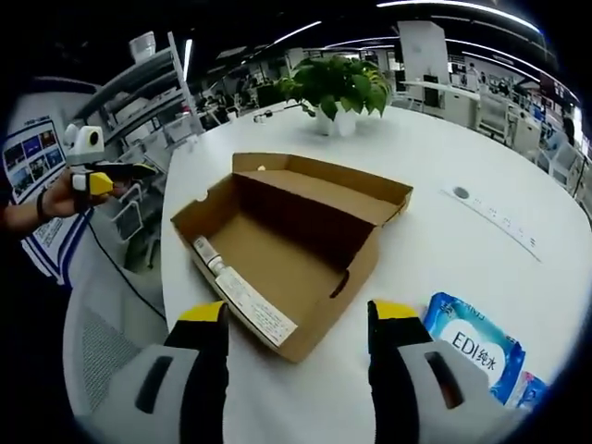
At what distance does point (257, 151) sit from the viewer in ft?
2.197

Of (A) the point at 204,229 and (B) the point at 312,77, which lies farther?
(B) the point at 312,77

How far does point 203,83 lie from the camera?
172.08 inches

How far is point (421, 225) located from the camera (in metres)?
0.279

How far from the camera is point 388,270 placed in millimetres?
240

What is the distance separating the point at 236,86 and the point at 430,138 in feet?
19.839

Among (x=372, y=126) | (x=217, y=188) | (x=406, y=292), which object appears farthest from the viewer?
(x=372, y=126)

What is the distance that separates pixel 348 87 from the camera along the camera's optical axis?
0.466 m

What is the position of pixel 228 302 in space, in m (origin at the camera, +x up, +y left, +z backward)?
(-0.092, 0.074, -0.189)

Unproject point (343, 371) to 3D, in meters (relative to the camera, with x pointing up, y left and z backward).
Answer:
(-0.168, -0.051, -0.160)

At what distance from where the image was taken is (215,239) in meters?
0.361

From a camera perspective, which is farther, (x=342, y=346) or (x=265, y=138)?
(x=265, y=138)

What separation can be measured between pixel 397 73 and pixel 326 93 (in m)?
5.275

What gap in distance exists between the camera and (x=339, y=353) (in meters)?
0.177

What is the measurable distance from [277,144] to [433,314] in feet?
2.225

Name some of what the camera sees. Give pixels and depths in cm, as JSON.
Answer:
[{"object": "shoe box", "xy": [291, 245], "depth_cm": 31.1}]

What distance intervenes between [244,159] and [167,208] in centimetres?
34.8

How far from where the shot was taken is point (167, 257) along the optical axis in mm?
355
